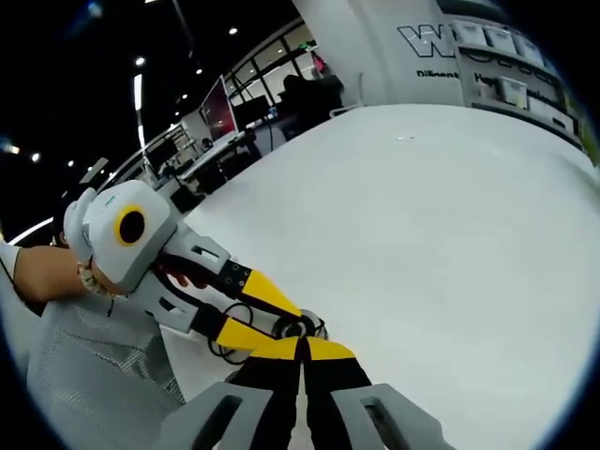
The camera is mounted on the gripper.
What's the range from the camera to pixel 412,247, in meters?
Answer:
0.171
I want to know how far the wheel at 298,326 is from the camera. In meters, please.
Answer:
0.137
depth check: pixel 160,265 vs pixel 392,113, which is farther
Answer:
pixel 392,113
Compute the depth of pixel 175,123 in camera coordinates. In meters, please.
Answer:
3.165
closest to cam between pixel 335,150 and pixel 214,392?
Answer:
pixel 214,392
